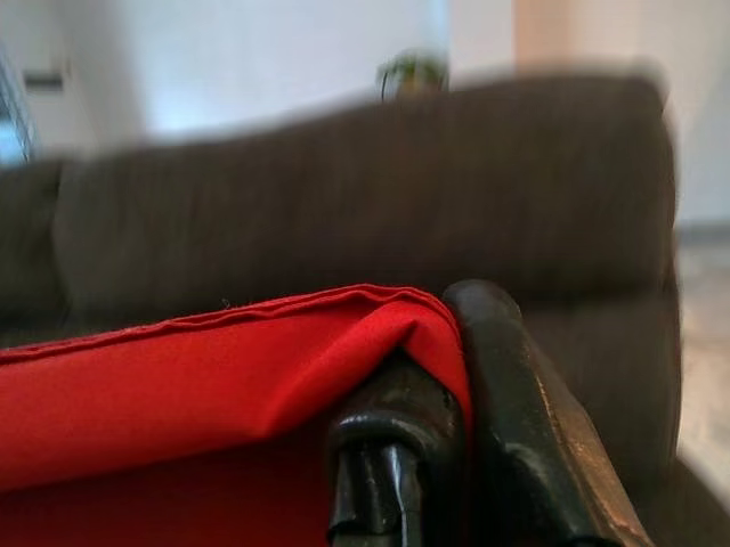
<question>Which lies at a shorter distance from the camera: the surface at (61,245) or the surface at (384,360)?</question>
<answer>surface at (384,360)</answer>
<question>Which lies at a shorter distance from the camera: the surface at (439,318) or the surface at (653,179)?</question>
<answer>surface at (439,318)</answer>
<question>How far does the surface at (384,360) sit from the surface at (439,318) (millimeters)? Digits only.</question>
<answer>10</answer>
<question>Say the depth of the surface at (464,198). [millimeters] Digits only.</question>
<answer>396</answer>
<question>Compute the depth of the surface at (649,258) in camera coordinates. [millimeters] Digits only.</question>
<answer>409</answer>
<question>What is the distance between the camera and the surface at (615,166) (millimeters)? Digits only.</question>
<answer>393</answer>
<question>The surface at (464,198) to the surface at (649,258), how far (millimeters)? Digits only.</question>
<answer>178</answer>
